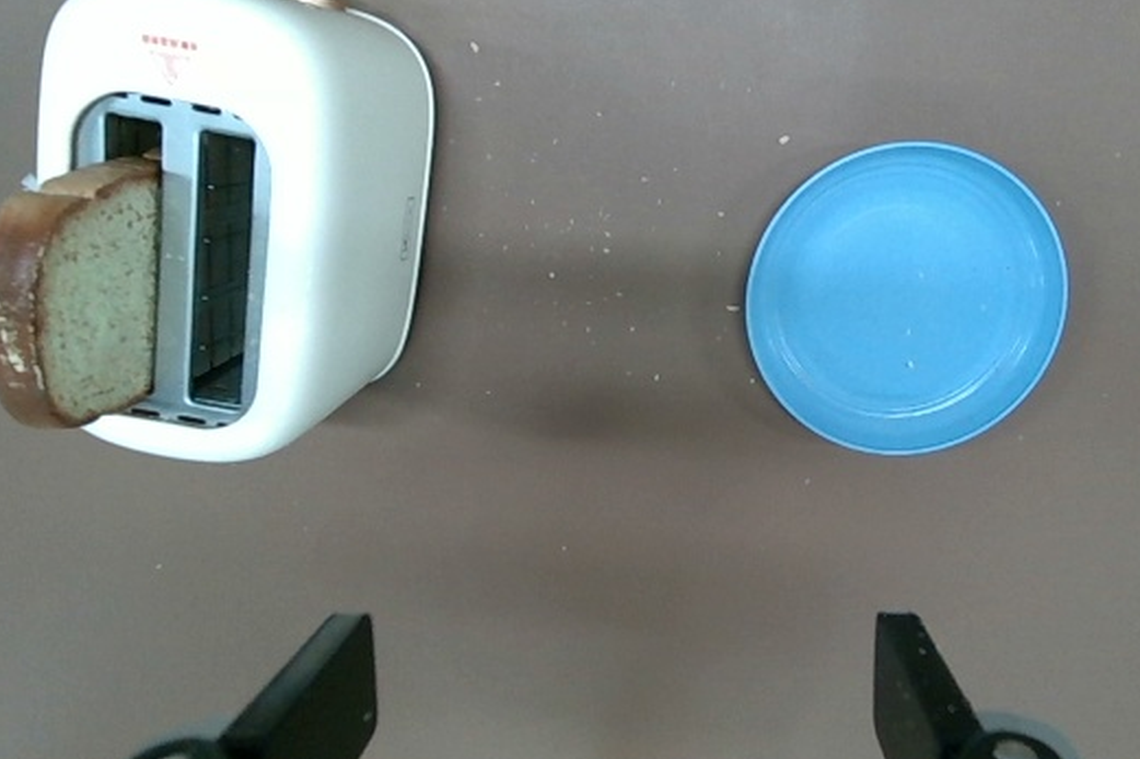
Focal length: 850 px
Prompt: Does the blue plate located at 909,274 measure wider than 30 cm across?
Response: No.

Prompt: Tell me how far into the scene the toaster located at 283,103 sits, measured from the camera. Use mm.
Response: The toaster located at 283,103 is at a depth of 364 mm.

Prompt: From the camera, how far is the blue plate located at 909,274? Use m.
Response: The z-distance from the camera to the blue plate located at 909,274 is 0.536 m.

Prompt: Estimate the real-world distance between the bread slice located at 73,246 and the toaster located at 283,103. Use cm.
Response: The distance of the bread slice located at 73,246 from the toaster located at 283,103 is about 9.9 cm.

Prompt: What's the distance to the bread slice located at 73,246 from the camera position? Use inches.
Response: The range from the camera to the bread slice located at 73,246 is 12.9 in.

